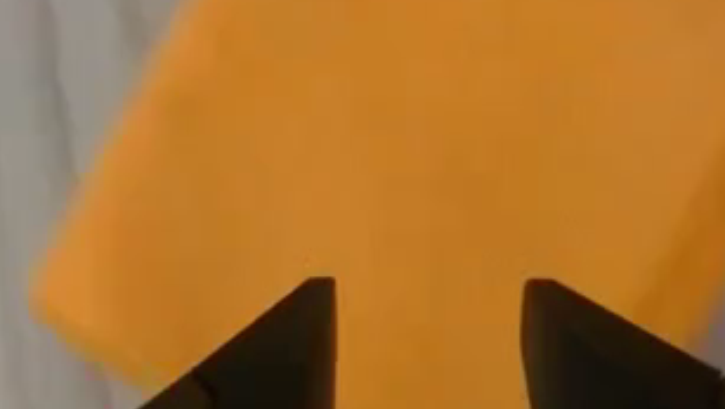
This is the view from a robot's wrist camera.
Q: distance between the spot at pixel (x=126, y=209) and the spot at pixel (x=560, y=254)? Answer: In the real scene, the spot at pixel (x=126, y=209) and the spot at pixel (x=560, y=254) are separated by 11.2 cm, point to point.
The folded orange towel at (x=511, y=65) and the spot at pixel (x=232, y=367): distance? Answer: A string stretched from the folded orange towel at (x=511, y=65) to the spot at pixel (x=232, y=367) would measure 12.4 cm.
If you stretched a string from the spot at pixel (x=168, y=178) straight to the spot at pixel (x=53, y=325), how long would it be? Answer: The spot at pixel (x=168, y=178) and the spot at pixel (x=53, y=325) sit about 5.4 cm from each other.
